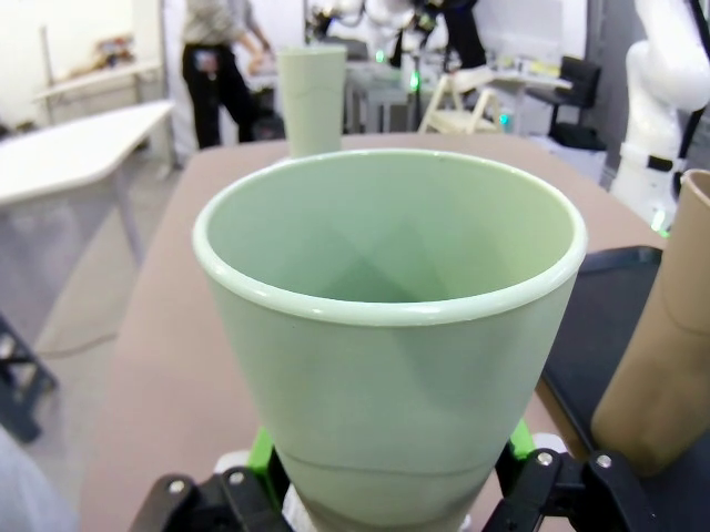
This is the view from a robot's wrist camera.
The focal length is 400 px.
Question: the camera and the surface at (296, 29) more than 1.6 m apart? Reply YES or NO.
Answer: YES

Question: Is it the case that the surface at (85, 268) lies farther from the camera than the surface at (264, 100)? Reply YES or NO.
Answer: NO

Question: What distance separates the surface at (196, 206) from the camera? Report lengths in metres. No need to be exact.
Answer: approx. 0.4 m

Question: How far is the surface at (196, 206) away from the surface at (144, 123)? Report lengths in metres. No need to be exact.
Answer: approx. 0.6 m

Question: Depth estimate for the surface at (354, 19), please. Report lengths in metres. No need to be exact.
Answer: approx. 1.6 m

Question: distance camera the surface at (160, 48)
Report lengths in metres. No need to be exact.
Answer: approx. 2.2 m

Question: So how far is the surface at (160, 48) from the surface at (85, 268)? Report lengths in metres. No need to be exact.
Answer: approx. 1.5 m

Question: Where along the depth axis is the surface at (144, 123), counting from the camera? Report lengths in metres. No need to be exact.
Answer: approx. 0.8 m

